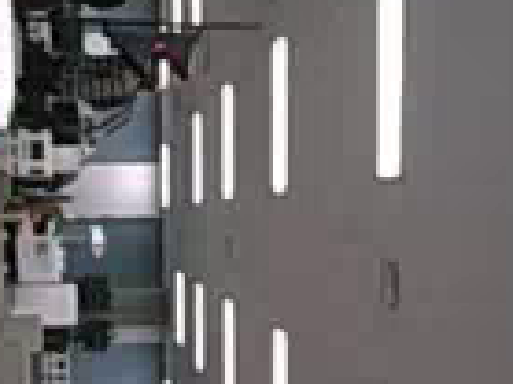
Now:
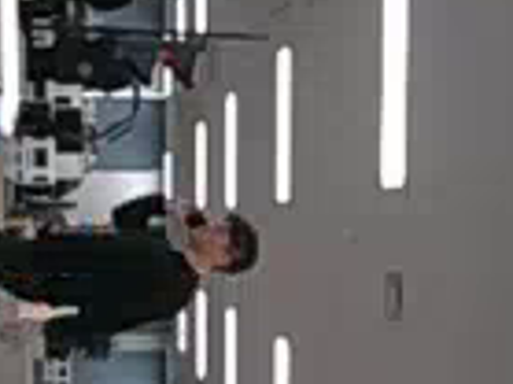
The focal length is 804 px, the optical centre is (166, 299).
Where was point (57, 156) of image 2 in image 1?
[53, 149]
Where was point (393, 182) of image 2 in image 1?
[389, 172]
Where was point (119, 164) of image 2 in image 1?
[117, 156]
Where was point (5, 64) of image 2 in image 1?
[0, 57]
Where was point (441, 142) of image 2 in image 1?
[436, 131]
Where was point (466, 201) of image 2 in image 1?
[462, 190]
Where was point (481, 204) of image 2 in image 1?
[477, 194]
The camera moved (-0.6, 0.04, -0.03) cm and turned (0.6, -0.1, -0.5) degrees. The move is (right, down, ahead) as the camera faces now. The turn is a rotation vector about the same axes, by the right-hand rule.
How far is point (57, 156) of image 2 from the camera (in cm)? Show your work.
Same point in image 1: (53, 149)
Lens distortion: small
Without the rotation = (53, 149) rotated by (-0.6, 0.1, 0.5) degrees = (56, 157)
Disparity in x = 56 - 57 = -1 px, too small to triangulate
Estimated depth ≈ 938.2 cm
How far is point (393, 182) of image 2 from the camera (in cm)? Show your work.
Same point in image 1: (389, 172)
Lens distortion: small
Without the rotation = (389, 172) rotated by (-0.6, 0.1, 0.5) degrees = (391, 183)
Disparity in x = 391 - 393 = -2 px, too small to triangulate
Estimated depth ≈ 432.4 cm
